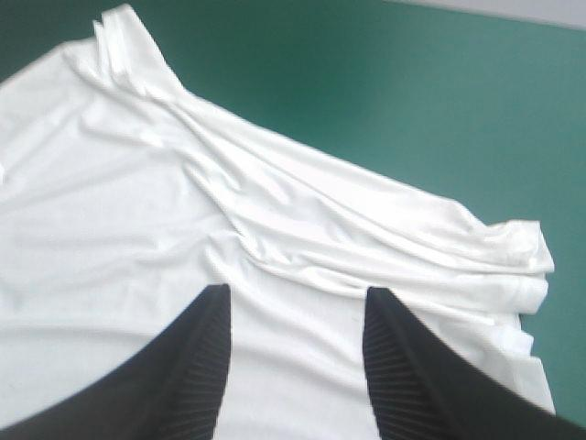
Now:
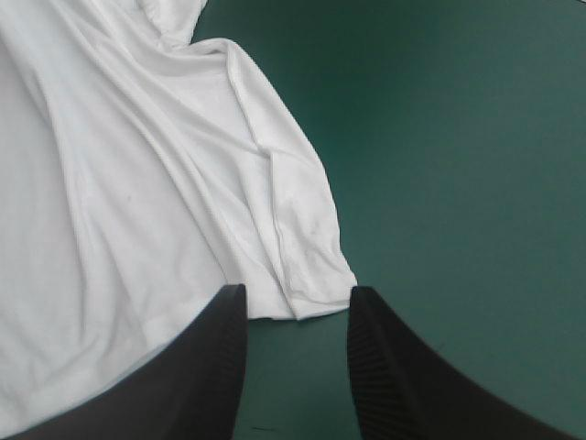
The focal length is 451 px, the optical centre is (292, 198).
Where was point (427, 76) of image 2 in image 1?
[330, 92]
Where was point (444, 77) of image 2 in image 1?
[344, 90]
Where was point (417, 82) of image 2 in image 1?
[322, 98]
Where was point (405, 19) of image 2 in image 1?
[305, 49]
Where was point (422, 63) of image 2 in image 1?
[324, 82]
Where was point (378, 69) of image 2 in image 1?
[288, 93]
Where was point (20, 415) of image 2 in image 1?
out of view
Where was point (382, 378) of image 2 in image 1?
on the gripper
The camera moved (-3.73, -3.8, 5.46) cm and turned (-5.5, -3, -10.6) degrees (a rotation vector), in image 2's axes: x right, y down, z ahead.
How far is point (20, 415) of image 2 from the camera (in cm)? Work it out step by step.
Match in image 1: out of view, so can't triangulate
Depth by eye ≈ 34.0 cm
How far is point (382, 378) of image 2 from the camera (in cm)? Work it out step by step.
Match in image 1: it moves with the camera, so can't triangulate
Depth by eye ≈ 8.5 cm
